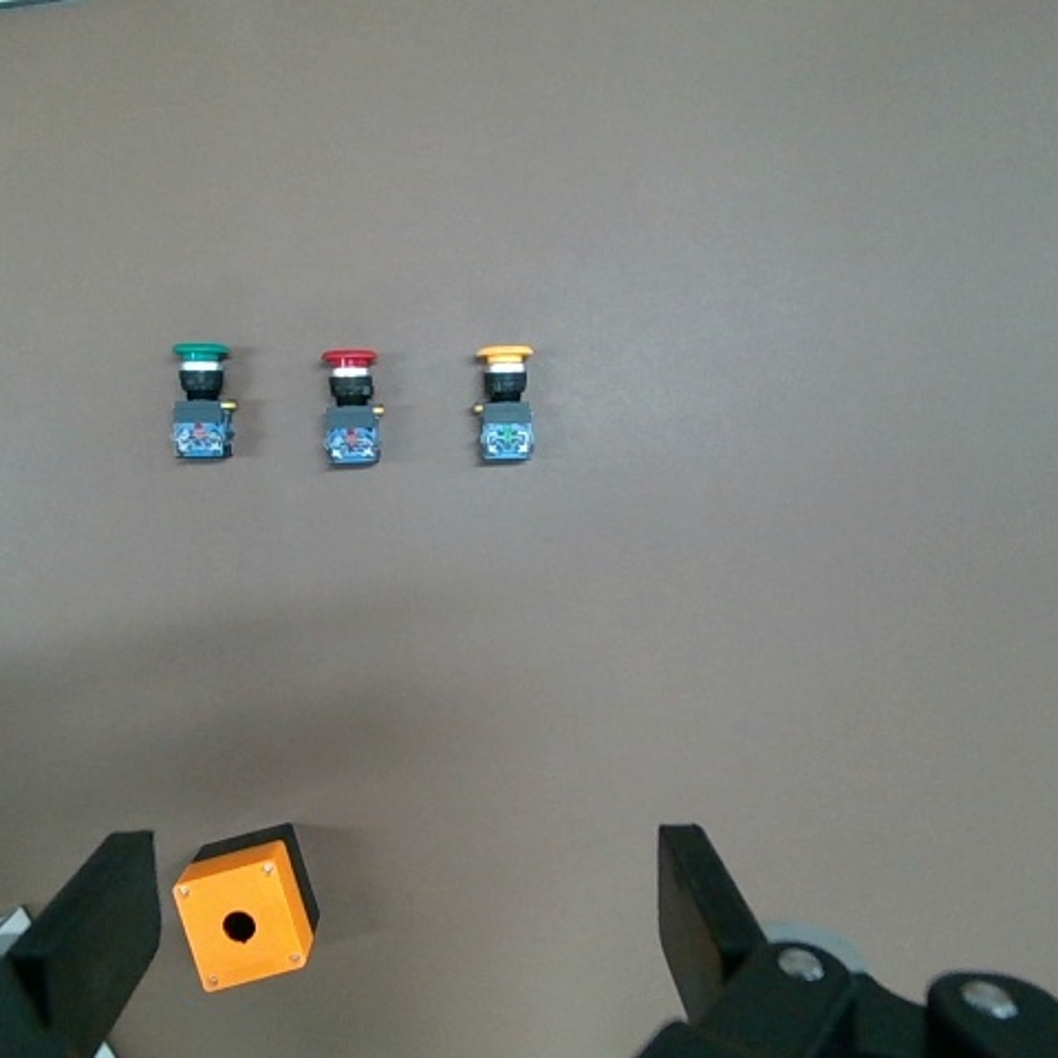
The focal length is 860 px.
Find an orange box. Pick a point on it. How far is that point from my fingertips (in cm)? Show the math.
Where the fingertips would meet: pixel (407, 843), depth ~ 16.4 cm
Orange box: pixel (245, 898), depth ~ 57.6 cm
Forward = object depth - fingertip depth = 57.6 - 16.4 = 41.2 cm
Right of the fingertips ~ -13.7 cm
Down from the fingertips ~ 18.8 cm
Distance = sqrt(forward**2 + right**2 + down**2) = sqrt(41.2**2 + (-13.7)**2 + 18.8**2) = 47.3 cm
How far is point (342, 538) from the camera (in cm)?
61.7
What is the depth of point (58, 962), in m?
0.11
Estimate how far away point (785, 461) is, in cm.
61.0
